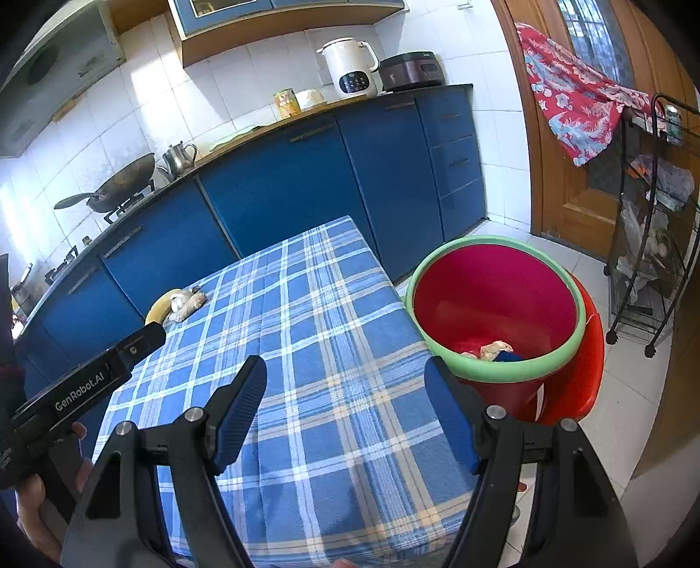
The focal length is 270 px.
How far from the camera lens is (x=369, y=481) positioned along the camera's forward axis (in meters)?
0.167

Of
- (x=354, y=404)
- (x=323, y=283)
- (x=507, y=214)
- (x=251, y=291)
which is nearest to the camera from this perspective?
(x=354, y=404)

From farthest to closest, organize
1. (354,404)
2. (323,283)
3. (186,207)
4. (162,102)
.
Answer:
1. (162,102)
2. (186,207)
3. (323,283)
4. (354,404)

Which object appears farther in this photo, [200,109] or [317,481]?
[200,109]

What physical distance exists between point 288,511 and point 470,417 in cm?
18.6

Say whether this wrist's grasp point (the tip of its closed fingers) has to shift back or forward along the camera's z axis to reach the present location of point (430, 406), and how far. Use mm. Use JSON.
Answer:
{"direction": "forward", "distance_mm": 72}

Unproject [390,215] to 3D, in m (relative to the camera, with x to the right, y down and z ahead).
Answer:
(0.165, -0.287, 1.012)

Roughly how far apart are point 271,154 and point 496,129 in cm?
105.0

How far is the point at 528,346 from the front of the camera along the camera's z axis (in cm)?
39.7

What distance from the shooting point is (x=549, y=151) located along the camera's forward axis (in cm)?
80.9

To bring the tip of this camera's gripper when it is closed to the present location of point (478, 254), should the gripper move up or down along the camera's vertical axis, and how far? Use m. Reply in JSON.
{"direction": "up", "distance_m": 0.091}

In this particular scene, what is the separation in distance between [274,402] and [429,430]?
0.156m

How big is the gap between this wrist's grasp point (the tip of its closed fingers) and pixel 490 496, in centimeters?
9.3

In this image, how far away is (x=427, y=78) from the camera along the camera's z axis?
941 millimetres

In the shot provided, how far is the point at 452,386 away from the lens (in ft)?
0.292

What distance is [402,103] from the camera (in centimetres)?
82.4

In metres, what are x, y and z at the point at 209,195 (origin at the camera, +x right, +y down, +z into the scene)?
(-0.391, -0.264, 0.650)

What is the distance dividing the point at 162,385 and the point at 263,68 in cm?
134.7

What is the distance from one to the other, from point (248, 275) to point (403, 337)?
0.346 m

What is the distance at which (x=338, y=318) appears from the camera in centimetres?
32.5

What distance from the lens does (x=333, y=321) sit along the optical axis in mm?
324

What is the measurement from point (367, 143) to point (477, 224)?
85.6 cm

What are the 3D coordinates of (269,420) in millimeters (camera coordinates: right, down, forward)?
(-79, 131, 236)

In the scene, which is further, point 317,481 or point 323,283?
point 323,283

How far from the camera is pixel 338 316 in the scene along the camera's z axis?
12.87 inches

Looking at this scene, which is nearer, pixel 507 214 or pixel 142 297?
pixel 142 297

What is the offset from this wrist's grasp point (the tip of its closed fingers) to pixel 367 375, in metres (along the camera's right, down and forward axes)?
(0.017, 0.047, 0.119)
